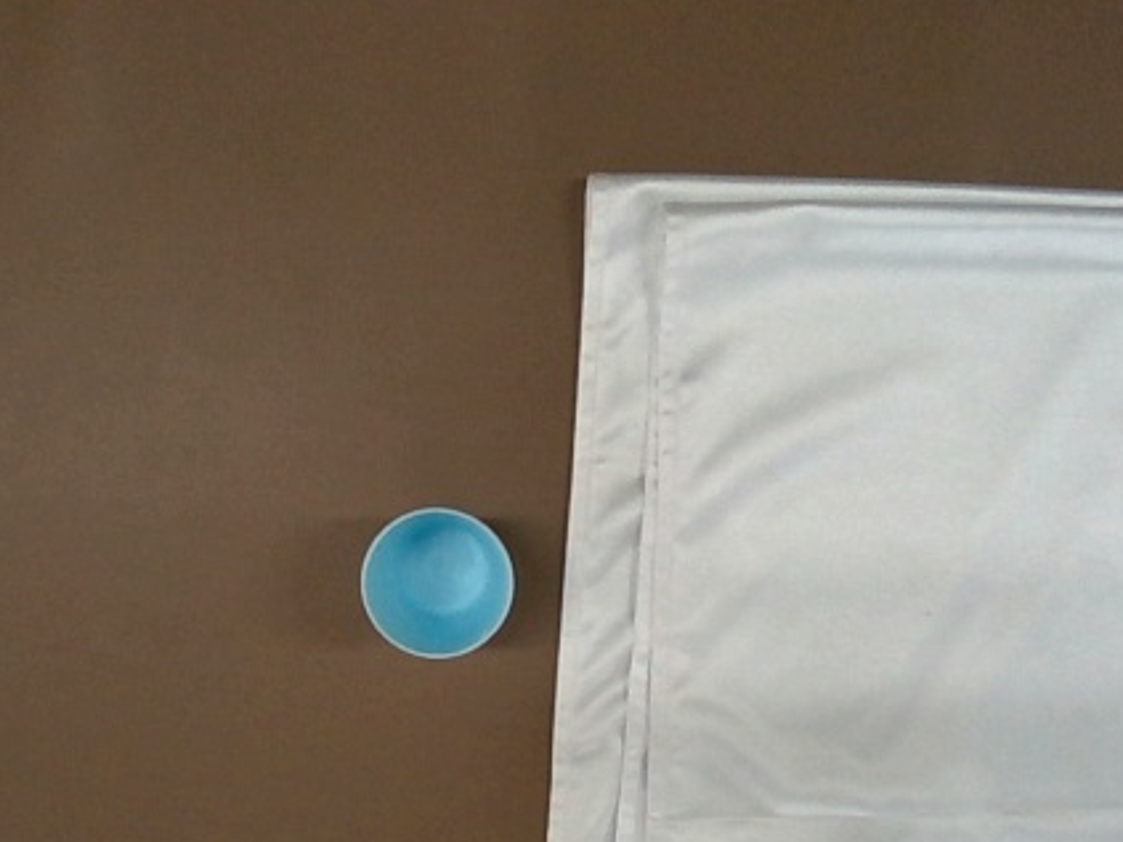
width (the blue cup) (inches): 3.3
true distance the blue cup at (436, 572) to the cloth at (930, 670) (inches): 11.6
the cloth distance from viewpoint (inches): 23.6
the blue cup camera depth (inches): 23.5
